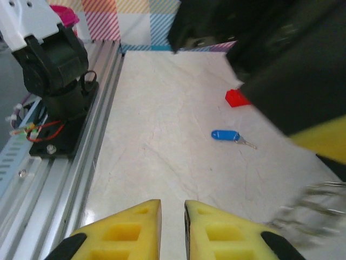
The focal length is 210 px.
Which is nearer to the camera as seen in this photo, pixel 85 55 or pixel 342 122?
pixel 342 122

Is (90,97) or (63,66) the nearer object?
(63,66)

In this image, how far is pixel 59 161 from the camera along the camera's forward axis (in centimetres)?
32.7

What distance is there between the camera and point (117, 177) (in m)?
0.31

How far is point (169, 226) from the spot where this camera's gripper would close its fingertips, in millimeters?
192

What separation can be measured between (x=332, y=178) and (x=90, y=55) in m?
0.58

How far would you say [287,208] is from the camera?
28.5 cm

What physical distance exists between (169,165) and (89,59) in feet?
1.22

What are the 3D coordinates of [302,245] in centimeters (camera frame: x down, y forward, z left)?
(13.8, 25.3, -15.9)

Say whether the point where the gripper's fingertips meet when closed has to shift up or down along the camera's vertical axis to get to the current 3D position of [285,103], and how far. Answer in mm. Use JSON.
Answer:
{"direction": "up", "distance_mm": 47}

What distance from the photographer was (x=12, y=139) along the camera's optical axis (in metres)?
0.35

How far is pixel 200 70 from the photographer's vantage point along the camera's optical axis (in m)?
0.52

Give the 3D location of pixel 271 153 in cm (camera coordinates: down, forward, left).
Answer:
(3.7, 34.7, -16.6)

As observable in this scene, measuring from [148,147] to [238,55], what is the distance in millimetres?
259

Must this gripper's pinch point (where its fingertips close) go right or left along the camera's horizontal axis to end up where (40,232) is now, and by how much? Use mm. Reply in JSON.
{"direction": "left", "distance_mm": 160}

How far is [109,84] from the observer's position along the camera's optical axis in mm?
475

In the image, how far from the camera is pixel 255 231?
64 mm

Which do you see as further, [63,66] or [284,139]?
[284,139]

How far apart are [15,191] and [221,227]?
1.061 feet

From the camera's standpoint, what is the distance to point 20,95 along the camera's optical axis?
432 mm

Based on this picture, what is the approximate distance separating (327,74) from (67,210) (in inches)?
12.04

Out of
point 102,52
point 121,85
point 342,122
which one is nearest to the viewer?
point 342,122

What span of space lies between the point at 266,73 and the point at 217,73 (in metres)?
0.44

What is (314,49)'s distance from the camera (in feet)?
0.24

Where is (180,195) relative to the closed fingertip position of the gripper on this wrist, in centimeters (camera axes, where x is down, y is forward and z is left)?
(5.5, 20.1, -1.2)

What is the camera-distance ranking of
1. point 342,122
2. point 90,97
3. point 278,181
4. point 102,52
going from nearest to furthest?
point 342,122 → point 278,181 → point 90,97 → point 102,52

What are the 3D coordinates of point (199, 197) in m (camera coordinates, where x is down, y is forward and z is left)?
(0.092, 0.292, -0.040)
